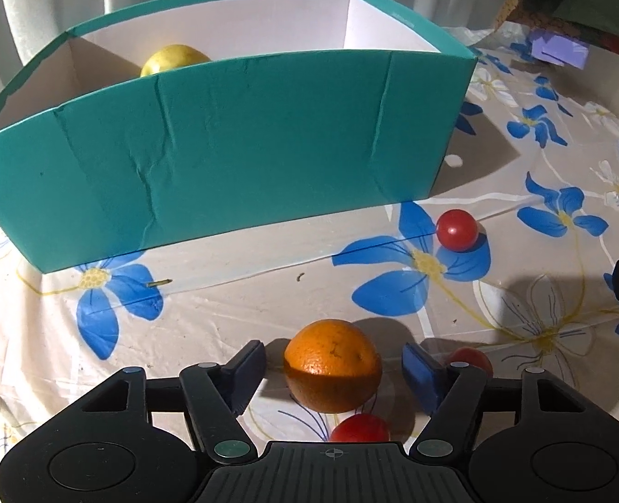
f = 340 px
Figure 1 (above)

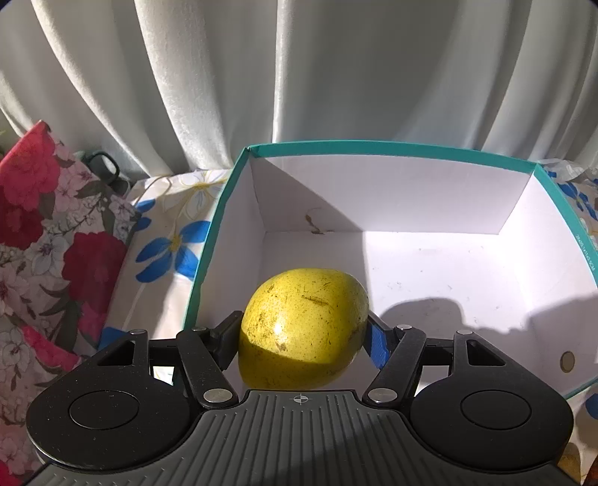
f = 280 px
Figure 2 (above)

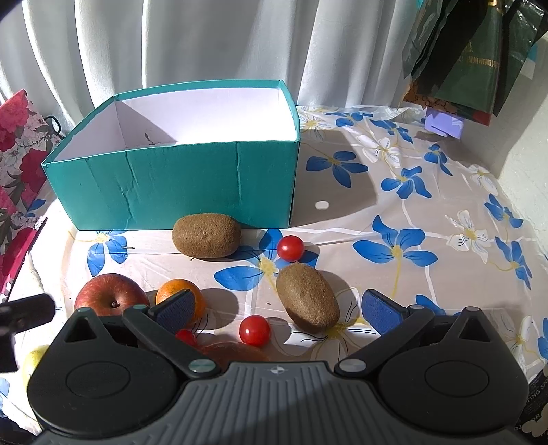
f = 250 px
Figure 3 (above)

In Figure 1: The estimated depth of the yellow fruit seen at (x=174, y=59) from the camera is 24.9cm.
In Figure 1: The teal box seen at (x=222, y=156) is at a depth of 16.0cm.
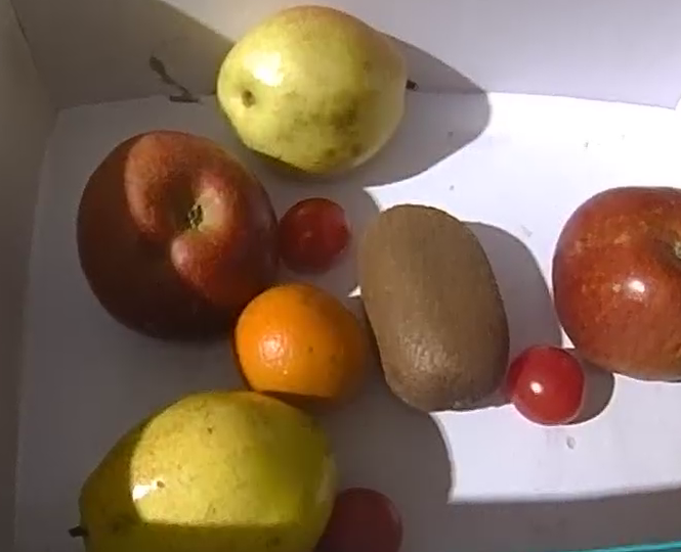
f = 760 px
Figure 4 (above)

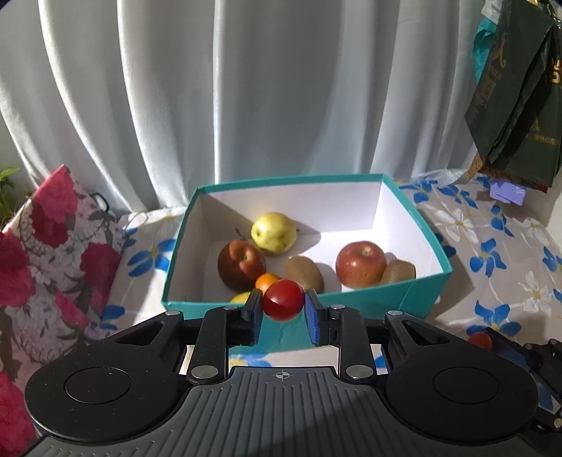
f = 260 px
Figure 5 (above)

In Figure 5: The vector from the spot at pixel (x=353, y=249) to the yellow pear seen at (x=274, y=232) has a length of 11.3cm.
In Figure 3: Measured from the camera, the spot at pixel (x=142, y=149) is 19.5cm away.
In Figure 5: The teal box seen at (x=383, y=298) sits 22.6cm from the camera.
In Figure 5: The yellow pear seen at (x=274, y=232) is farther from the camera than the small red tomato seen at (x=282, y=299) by 23.7cm.
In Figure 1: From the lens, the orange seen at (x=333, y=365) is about 11.8cm away.
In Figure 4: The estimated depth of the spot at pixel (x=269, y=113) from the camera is 25.4cm.
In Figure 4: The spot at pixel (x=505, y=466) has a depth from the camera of 24.7cm.
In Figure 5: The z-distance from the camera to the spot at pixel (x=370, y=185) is 38.4cm.
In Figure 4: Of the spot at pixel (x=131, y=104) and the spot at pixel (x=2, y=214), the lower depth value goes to the spot at pixel (x=2, y=214).
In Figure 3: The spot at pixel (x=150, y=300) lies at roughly 21.9cm from the camera.
